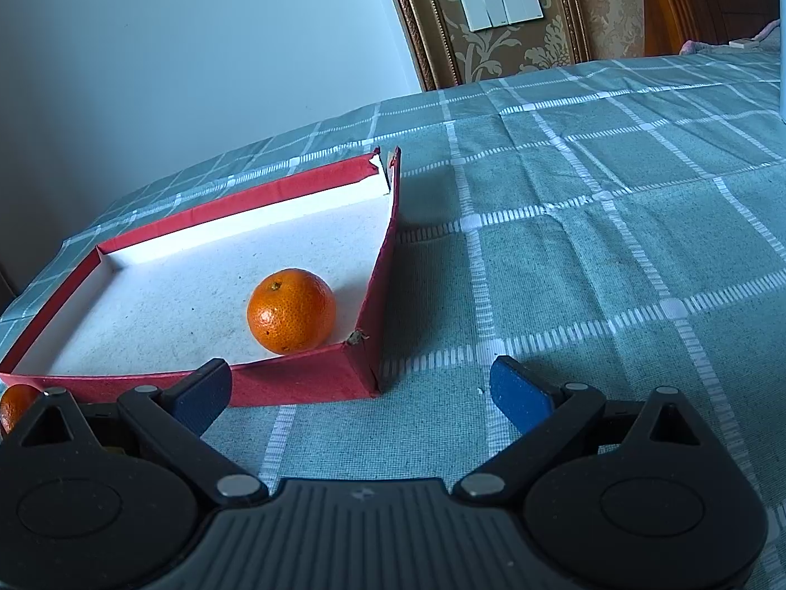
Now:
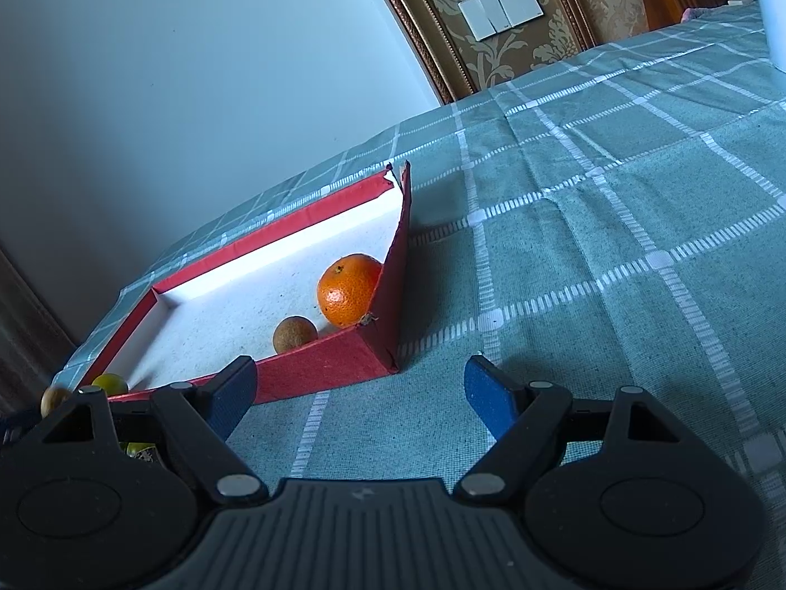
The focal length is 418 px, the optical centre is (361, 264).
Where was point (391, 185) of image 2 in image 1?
[376, 171]
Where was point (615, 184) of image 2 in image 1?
[625, 214]
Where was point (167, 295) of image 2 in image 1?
[112, 256]
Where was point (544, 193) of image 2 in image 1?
[547, 209]
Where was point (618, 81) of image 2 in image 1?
[623, 101]
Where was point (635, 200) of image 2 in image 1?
[646, 236]
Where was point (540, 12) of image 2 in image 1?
[540, 14]
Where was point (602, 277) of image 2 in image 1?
[615, 318]
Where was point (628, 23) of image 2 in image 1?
[624, 41]
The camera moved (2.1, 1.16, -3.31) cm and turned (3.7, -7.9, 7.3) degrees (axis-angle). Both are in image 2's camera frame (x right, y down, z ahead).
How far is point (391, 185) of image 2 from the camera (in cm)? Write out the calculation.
Match in image 1: (376, 171)
Lens distortion: small
Corrected for the turn = (376, 171) rotated by (-3.7, 7.9, -7.3) degrees = (423, 193)
Shift in x = 423 − 391 = 32 px
Pixels from centre = 423 − 361 = 62 px
Depth = (focal length × move right − pixels from centre × move ahead) / shift = (418 × 2.1 − 62 × (-3.31)) / 32 = (877.8 − (-205.22)) / 32 = 1083.02 / 32 = 33.8 cm
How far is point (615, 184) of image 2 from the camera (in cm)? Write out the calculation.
Match in image 1: (625, 214)
Lens distortion: too large to triangulate
Depth ≈ 22.1 cm
